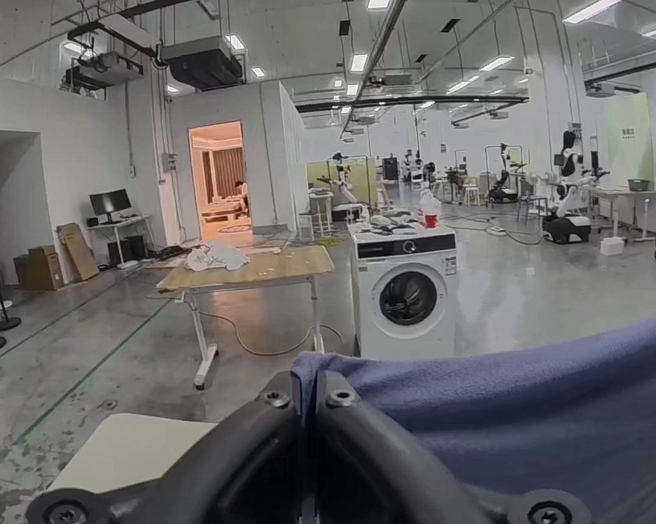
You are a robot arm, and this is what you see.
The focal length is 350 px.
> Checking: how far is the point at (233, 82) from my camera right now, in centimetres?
About 595.2 cm
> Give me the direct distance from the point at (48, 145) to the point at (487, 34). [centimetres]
About 952.3 cm
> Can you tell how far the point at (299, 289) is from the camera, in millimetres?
About 3737 mm
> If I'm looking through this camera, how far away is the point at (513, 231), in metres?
About 5.227 m
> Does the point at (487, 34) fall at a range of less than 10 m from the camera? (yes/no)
Yes
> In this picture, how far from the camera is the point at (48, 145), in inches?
About 150.7 in
